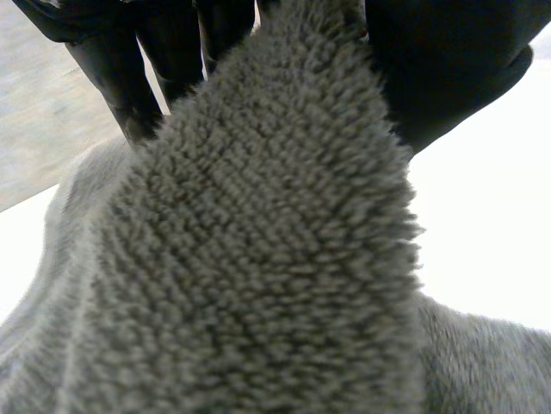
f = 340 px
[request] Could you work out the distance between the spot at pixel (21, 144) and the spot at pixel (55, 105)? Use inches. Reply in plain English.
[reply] Around 3 inches, point to point.
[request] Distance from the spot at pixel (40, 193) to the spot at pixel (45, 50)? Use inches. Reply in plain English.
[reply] Just about 9 inches.
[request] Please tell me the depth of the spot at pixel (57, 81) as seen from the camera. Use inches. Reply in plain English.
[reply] Somewhere near 21 inches.
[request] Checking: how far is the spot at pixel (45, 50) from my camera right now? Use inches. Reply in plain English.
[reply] 20 inches, roughly.
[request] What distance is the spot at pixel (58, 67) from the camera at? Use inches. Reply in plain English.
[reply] That's 21 inches.
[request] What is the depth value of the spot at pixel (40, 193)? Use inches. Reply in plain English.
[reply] About 22 inches from the camera.
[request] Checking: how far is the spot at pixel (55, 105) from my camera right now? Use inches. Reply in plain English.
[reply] It's roughly 21 inches from the lens.
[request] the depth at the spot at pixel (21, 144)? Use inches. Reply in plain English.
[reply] Roughly 21 inches from the viewpoint.
